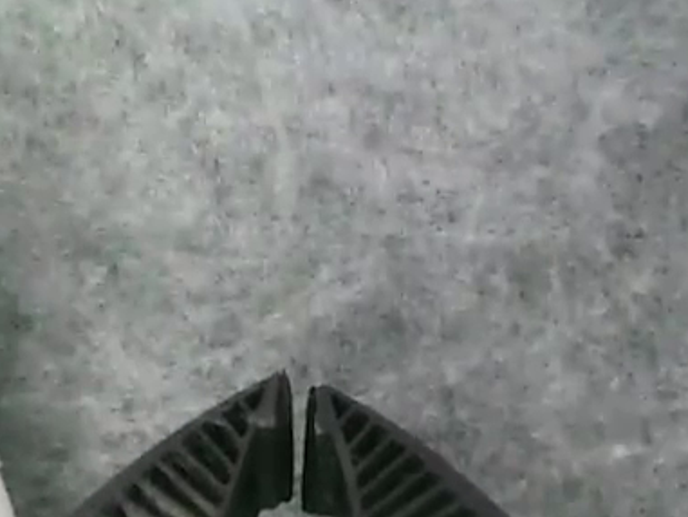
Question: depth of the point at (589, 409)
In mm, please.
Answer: 142

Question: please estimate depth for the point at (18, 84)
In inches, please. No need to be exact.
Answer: 6

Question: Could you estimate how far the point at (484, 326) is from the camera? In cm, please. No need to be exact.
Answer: 14

